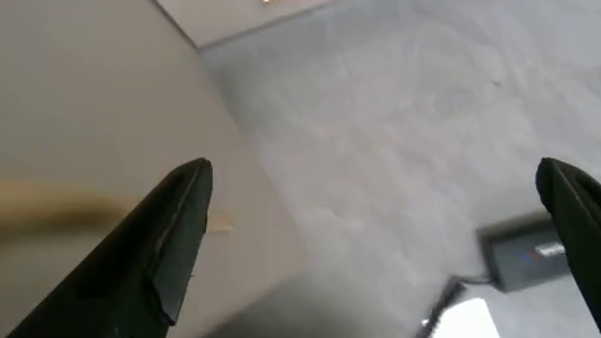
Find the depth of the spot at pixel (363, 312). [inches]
~28.8 in.
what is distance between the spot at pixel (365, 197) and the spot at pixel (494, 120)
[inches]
~10.6 in.
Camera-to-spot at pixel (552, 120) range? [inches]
~28.6 in.
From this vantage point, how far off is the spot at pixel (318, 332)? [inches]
~29.1 in.
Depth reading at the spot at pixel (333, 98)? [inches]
~31.2 in.
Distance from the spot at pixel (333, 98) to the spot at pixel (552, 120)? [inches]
~15.5 in.
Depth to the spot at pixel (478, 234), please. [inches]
~28.2 in.
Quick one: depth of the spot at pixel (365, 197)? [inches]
~30.0 in.
